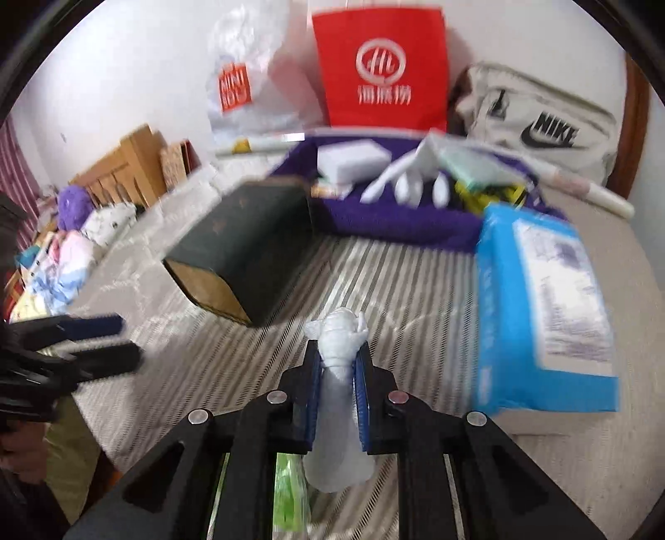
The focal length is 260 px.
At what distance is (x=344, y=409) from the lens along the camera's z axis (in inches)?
3.93

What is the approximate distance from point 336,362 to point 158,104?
3.333 feet

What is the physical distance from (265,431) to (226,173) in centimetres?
46.9

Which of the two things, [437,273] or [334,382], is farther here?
[437,273]

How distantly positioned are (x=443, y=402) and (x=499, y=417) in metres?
0.048

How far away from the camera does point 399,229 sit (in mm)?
218

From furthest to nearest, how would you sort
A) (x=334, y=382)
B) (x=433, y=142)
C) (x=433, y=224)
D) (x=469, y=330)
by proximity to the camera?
(x=433, y=142), (x=433, y=224), (x=469, y=330), (x=334, y=382)

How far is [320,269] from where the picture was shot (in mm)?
222

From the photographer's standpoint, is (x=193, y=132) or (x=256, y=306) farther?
(x=193, y=132)

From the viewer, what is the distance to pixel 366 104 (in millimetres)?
383

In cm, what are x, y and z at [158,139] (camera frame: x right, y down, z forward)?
(-67.1, -53.3, 66.6)

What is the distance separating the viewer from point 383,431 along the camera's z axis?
0.067 metres

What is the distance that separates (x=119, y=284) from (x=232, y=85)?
1.331 feet

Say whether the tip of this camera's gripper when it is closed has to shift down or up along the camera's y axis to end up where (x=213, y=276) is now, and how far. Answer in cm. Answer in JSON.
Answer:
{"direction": "up", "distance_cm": 4.0}

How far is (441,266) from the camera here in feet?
0.690

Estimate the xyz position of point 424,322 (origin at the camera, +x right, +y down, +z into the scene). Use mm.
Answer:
(62, 29, 176)

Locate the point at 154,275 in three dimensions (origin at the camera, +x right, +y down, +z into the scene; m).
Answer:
(-0.218, -0.008, 0.247)

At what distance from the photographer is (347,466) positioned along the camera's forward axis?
0.082m

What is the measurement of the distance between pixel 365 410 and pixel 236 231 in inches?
5.65

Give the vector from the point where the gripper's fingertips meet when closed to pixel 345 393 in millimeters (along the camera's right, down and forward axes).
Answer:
(2, 11, -27)

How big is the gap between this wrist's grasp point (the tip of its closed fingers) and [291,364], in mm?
53

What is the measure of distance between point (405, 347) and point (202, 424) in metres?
0.137

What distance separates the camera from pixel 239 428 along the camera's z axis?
0.060 meters

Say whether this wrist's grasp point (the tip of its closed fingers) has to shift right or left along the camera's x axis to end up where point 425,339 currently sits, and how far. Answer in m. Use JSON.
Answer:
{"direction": "right", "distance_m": 0.060}

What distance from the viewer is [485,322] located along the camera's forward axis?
14.5cm

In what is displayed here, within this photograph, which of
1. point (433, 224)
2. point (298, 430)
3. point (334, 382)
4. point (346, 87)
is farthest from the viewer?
point (346, 87)

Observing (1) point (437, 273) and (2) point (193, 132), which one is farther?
(2) point (193, 132)
